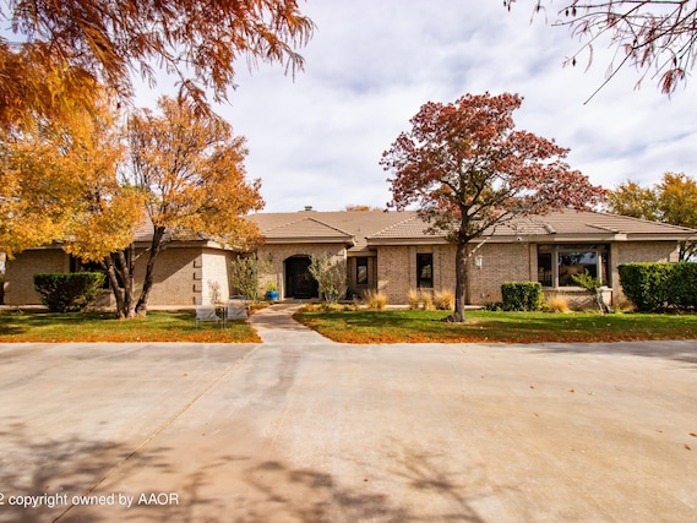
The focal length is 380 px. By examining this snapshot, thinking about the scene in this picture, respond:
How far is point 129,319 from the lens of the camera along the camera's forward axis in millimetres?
13081

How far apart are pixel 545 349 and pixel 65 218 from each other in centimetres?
1205

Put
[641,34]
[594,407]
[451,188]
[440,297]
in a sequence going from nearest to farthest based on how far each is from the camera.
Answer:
1. [641,34]
2. [594,407]
3. [451,188]
4. [440,297]

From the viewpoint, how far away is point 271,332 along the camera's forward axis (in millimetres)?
10385

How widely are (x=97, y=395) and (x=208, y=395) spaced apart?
1.51 metres

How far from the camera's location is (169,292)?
17619mm

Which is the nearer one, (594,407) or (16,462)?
(16,462)

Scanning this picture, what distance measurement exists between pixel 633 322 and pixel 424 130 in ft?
27.8

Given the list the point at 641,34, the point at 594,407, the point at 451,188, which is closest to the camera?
the point at 641,34

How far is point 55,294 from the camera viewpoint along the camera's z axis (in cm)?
1626

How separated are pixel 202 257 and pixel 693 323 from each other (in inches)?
702

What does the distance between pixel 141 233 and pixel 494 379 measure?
58.4 feet

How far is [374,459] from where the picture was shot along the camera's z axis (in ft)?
11.1

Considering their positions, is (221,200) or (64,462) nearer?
(64,462)

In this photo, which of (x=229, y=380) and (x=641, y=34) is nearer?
(x=641, y=34)

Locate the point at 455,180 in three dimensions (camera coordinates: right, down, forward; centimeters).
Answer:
(324, -245, 1158)

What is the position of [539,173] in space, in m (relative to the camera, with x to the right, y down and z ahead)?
(5.27, -2.43, 10.49)

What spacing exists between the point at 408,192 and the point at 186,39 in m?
9.25

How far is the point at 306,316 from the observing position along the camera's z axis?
13466 mm

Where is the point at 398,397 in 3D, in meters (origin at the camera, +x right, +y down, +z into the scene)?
(0.67, 1.80, 5.05)

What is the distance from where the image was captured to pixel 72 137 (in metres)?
10.1

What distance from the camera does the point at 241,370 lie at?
6.46 metres

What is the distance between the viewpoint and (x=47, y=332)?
402 inches
